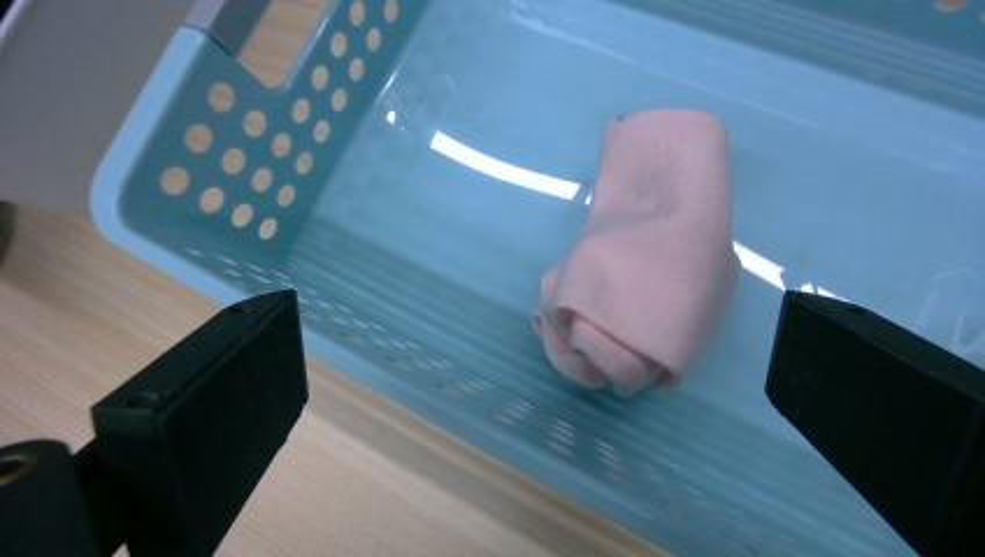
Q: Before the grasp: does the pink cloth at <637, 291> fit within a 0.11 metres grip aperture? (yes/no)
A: Yes.
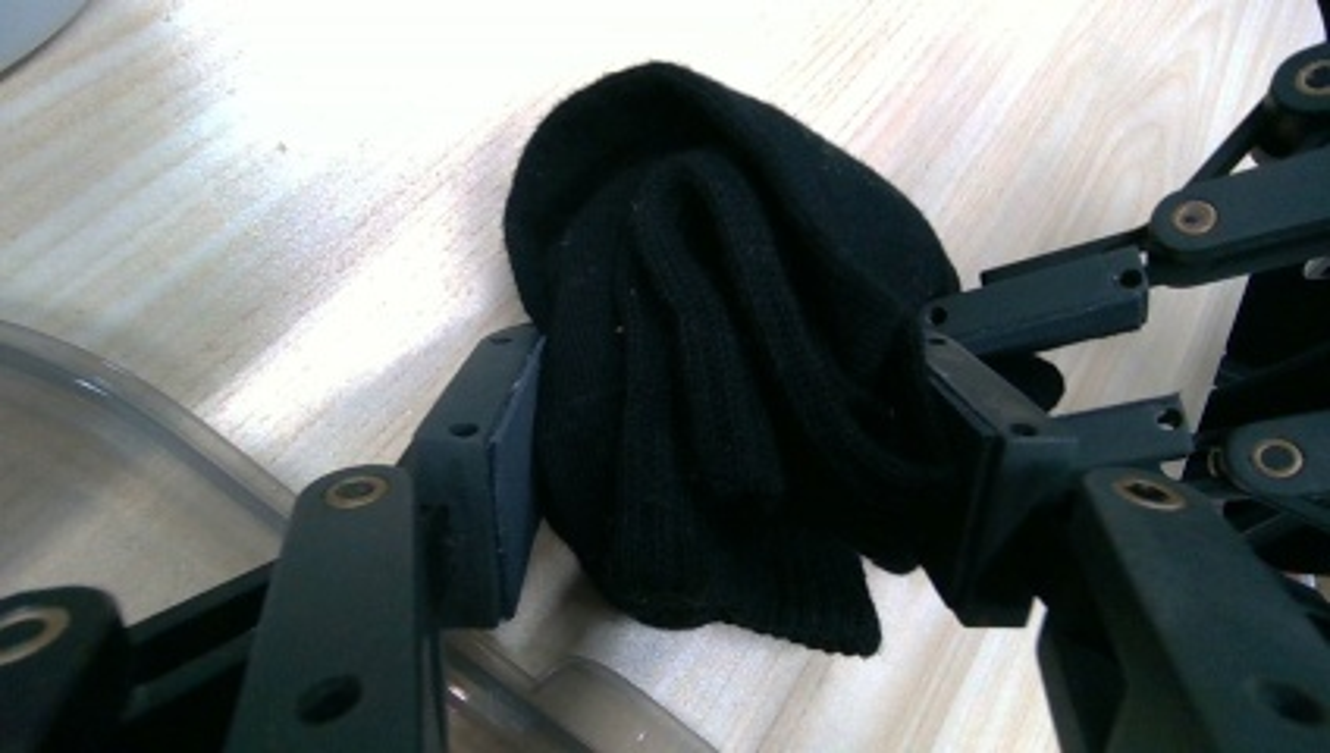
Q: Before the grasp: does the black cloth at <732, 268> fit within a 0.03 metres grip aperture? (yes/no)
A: No.
